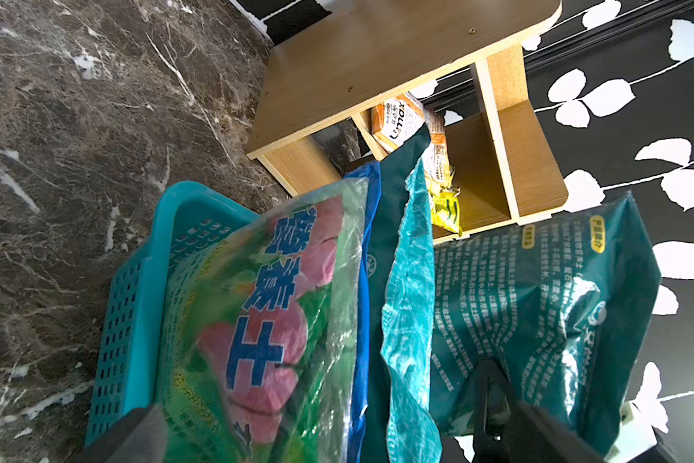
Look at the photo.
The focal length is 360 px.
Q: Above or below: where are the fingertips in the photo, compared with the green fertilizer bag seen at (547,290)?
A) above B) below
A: B
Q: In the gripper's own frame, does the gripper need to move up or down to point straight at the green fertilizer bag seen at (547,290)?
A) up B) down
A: B
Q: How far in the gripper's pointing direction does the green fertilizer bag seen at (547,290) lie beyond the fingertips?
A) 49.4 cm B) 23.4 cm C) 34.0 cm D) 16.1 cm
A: D
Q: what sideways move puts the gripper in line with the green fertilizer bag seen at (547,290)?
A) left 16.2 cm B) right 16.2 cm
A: B
